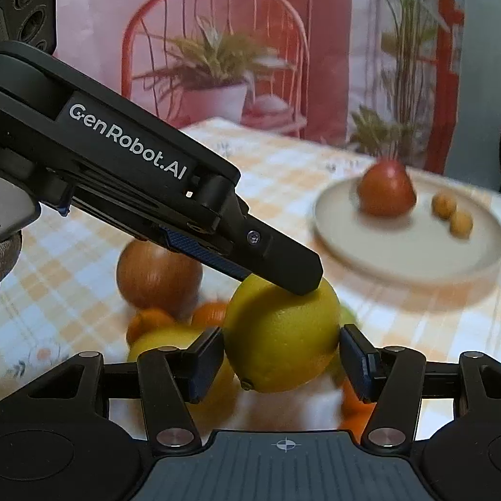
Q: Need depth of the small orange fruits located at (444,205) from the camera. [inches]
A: 14.2in.
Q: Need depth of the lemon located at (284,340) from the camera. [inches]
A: 5.2in.
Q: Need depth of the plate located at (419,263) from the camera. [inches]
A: 12.3in.
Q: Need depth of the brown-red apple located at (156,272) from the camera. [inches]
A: 9.5in.
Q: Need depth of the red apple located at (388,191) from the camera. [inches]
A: 13.4in.
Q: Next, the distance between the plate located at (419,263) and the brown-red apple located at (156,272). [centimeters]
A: 22.4cm.
